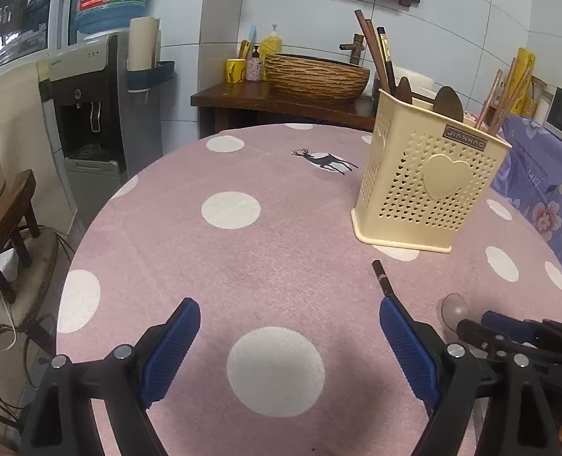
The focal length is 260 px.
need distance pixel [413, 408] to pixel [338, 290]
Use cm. 12.4cm.
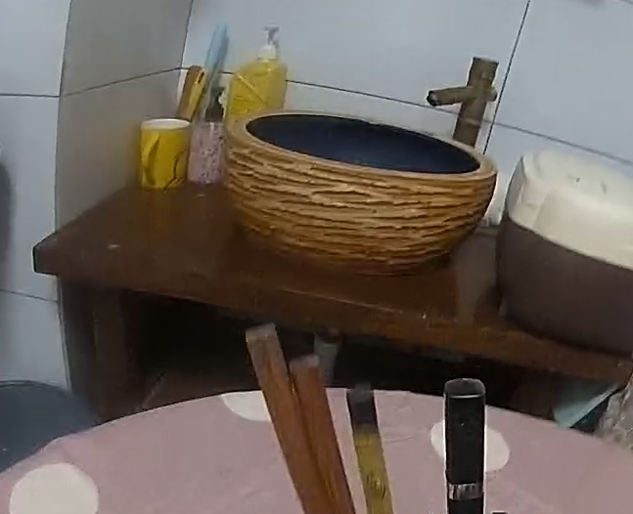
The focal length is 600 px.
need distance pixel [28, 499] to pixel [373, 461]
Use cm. 33.3cm.
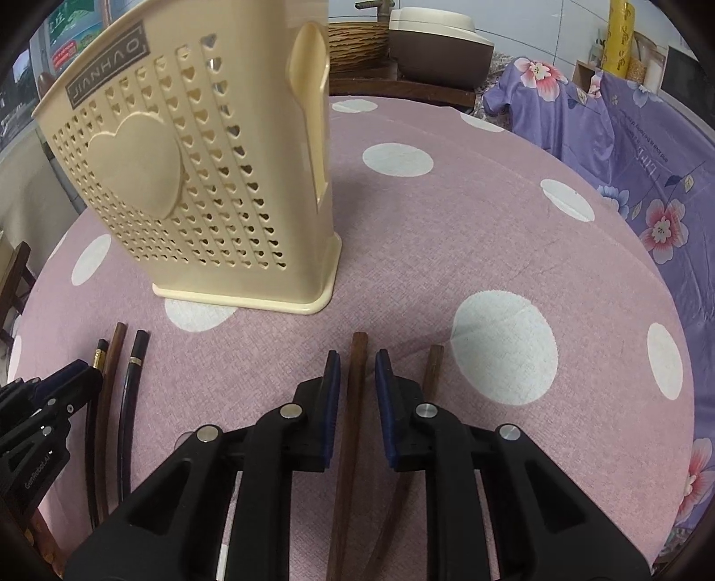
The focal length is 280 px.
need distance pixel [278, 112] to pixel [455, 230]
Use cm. 15.2cm.
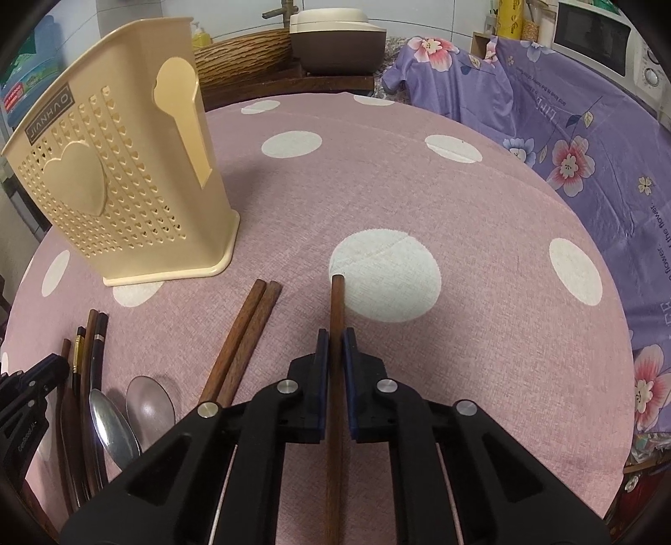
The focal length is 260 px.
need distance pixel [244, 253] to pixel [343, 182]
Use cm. 10.3cm.
